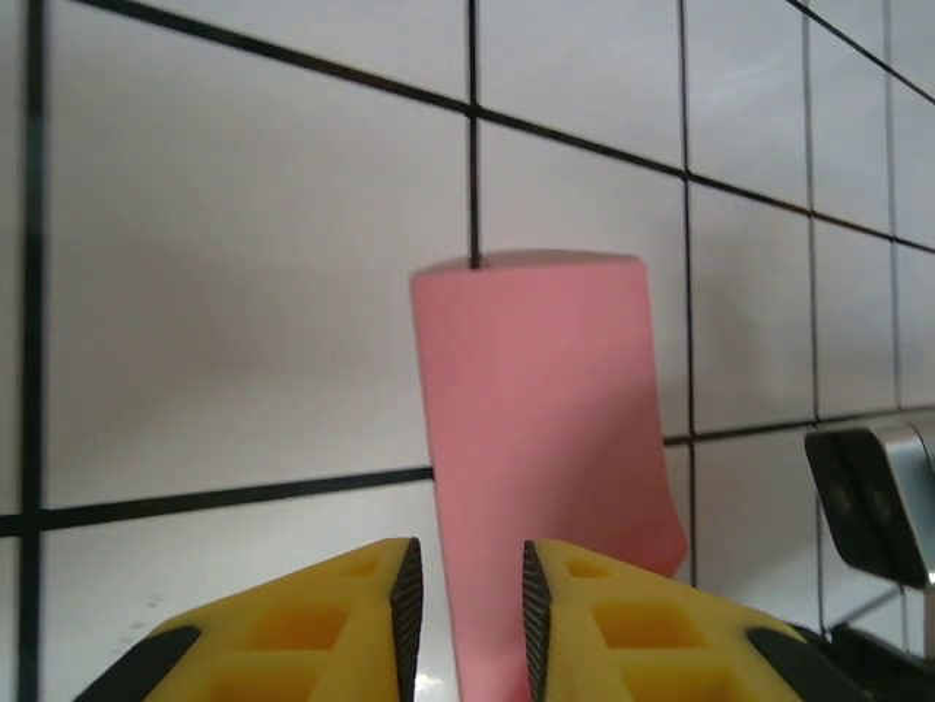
what's the side-to-side gap from the fingers to the pink paper @ (536, 364)
-> right: 2.0 centimeters
How much approach distance remains between the fingertips and the pink paper @ (536, 364)?
[A] 3.4 centimeters
[B] 2.1 centimeters
[C] 8.6 centimeters
[D] 5.4 centimeters
-> C
